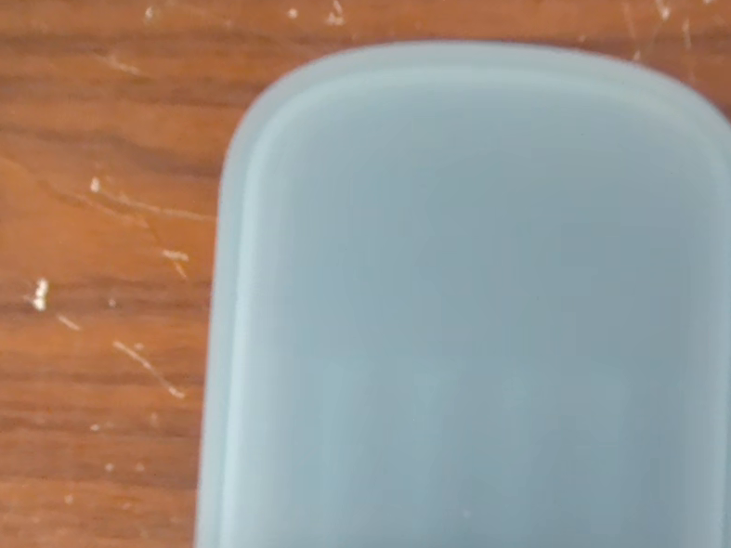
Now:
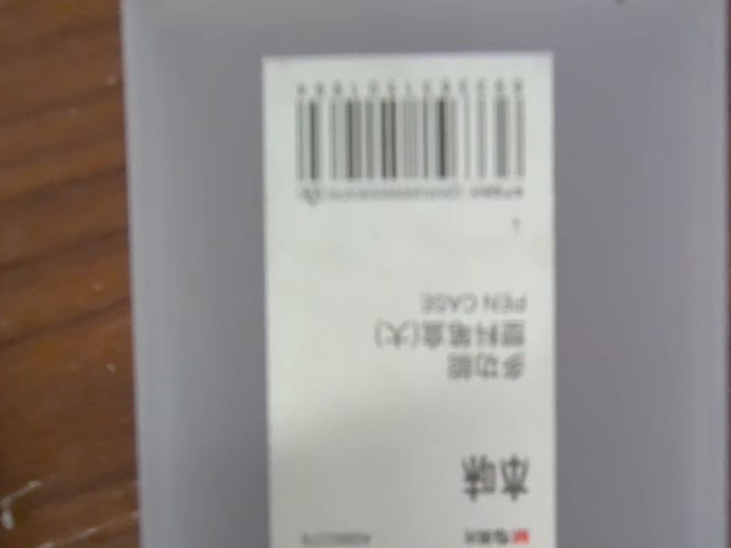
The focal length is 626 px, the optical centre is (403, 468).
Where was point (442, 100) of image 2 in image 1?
out of view
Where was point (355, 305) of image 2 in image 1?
out of view
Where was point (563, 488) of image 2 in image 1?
out of view
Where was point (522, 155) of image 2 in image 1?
out of view
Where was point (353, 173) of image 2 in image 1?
out of view
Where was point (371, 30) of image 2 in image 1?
out of view
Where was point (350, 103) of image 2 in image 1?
out of view
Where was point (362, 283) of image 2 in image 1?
out of view
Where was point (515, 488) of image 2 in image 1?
out of view
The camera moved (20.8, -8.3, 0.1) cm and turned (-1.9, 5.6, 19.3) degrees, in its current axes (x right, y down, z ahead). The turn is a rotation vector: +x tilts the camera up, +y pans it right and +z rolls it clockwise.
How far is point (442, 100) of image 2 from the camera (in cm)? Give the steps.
Same point in image 1: out of view, so can't triangulate
Depth ~ 7.0 cm
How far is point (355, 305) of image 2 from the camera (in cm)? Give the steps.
Same point in image 1: out of view, so can't triangulate
Depth ~ 7.0 cm
